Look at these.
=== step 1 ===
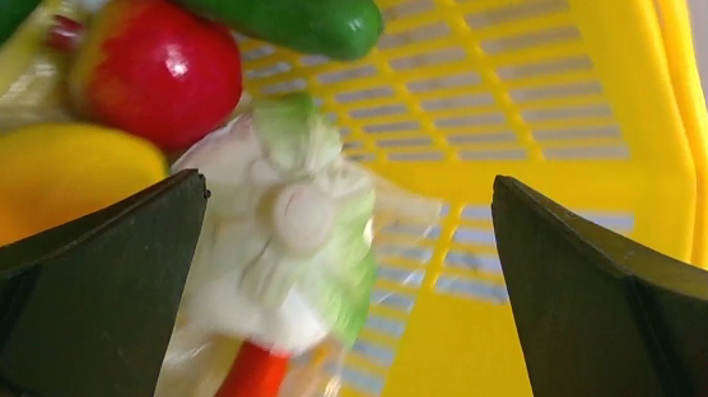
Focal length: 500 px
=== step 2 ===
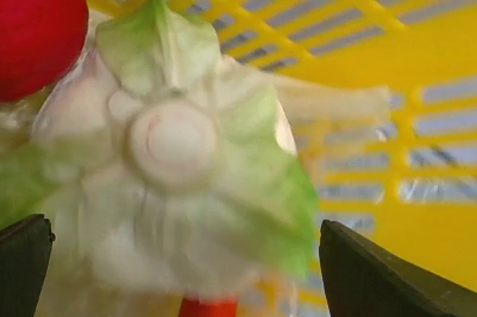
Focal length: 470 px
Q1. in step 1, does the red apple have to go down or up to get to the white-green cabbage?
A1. down

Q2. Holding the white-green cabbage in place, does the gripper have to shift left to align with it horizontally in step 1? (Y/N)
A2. Y

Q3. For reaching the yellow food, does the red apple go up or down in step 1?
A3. down

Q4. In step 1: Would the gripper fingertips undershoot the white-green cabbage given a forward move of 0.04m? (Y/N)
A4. N

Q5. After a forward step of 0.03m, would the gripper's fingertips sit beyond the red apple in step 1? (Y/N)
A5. N

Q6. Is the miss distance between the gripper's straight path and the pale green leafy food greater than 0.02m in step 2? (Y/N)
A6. N

